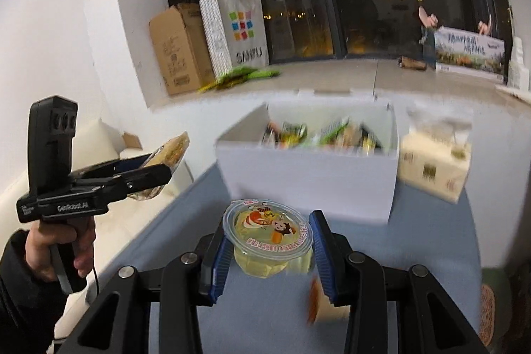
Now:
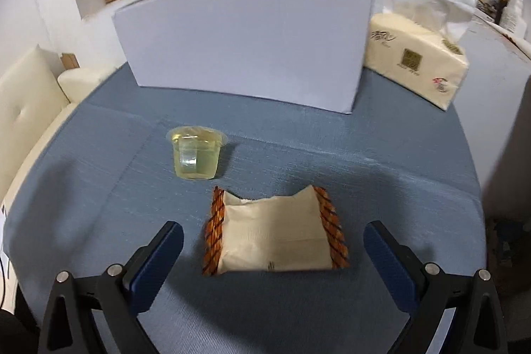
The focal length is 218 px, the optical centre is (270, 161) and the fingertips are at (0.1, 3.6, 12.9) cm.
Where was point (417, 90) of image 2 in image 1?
[434, 193]
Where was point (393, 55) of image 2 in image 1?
[417, 169]
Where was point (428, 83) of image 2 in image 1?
[442, 186]
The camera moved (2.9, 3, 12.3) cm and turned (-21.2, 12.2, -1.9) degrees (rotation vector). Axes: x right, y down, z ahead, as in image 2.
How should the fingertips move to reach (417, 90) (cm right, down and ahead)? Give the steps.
Same point in image 1: (434, 193)
Lens distortion: too large to triangulate
Estimated depth ~ 21.3 cm
Right of the camera ~ 18.0 cm
Down from the camera ~ -8.7 cm
Offset = (right, down, depth) - fingertips = (18.0, -8.7, 21.3) - (0.1, 3.6, 12.9) = (17.9, -12.3, 8.4) cm
Between the fingers? no
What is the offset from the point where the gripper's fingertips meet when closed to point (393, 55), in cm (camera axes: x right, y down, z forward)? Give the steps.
Same point in image 1: (417, 169)
Lens distortion: too large to triangulate
Estimated depth ~ 20.8 cm
Right of the camera ~ 14.8 cm
Down from the camera ~ -12.7 cm
Offset = (right, down, depth) - fingertips = (14.8, -12.7, 20.8) - (0.1, 3.6, 12.9) = (14.7, -16.3, 7.9) cm
Between the fingers? no
